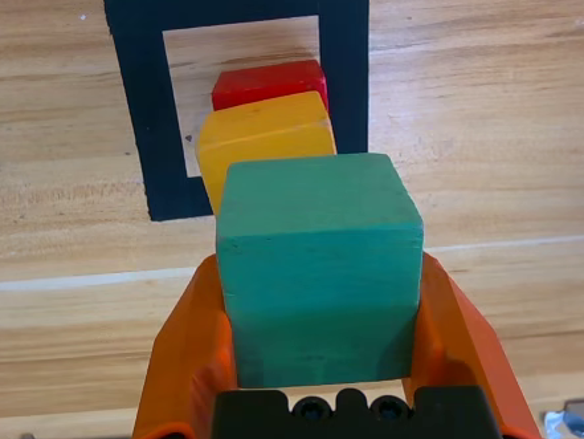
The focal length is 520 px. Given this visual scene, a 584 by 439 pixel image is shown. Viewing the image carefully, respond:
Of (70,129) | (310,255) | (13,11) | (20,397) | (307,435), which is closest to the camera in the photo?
(307,435)

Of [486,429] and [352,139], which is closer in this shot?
[486,429]

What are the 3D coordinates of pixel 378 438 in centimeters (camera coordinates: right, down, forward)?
(1.2, 3.0, 7.1)

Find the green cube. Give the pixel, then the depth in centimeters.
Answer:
[318,268], 10.2 centimeters

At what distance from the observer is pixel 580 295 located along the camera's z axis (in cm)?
27.6

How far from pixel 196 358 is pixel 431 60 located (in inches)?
6.72

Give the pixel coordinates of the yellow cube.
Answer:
(265, 150)

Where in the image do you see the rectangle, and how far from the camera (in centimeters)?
[133,92], 21.9 centimeters

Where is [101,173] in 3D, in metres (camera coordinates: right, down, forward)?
(-0.086, -0.021, 0.234)

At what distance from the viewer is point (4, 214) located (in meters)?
0.240

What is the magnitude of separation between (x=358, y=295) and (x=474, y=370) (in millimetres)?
26

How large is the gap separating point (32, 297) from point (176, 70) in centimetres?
14.0

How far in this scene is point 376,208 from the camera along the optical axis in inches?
4.08

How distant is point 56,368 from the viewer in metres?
0.282

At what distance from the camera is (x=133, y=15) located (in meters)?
0.206

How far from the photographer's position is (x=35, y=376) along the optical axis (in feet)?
0.933

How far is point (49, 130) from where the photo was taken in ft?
0.737

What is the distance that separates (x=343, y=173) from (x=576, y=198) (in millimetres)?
181

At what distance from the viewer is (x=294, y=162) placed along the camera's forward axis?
0.128 metres

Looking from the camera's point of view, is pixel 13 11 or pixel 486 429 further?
pixel 13 11
